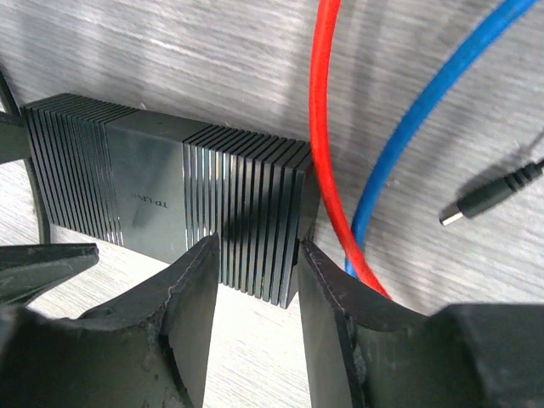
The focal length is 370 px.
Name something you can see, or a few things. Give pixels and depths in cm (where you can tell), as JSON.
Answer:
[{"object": "red cable", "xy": [320, 127]}, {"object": "loose barrel connector", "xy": [494, 195], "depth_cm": 12.4}]

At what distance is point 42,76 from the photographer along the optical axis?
0.188 m

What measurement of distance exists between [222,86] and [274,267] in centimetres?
7.8

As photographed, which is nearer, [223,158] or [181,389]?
[181,389]

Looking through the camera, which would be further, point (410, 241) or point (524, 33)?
point (410, 241)

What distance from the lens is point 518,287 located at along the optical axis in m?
0.143

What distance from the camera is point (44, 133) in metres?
0.167

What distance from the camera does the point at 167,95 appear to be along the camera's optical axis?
16.4 centimetres

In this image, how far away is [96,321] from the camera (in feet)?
0.209

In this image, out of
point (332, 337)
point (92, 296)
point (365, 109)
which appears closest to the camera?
point (332, 337)

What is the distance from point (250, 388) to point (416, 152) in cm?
18.8

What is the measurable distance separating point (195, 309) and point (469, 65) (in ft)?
0.347

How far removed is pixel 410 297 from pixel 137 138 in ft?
0.446

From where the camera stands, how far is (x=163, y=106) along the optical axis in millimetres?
168

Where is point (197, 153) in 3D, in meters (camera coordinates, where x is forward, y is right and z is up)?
(0.140, -0.029, 0.019)

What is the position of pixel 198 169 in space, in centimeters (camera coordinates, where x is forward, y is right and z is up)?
(14.3, -2.9, 1.3)

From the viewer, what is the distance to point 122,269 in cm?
23.6

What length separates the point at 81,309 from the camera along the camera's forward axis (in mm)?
281
